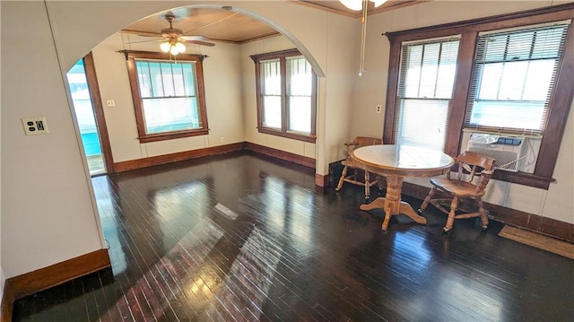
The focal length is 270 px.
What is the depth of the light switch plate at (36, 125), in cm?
182.9
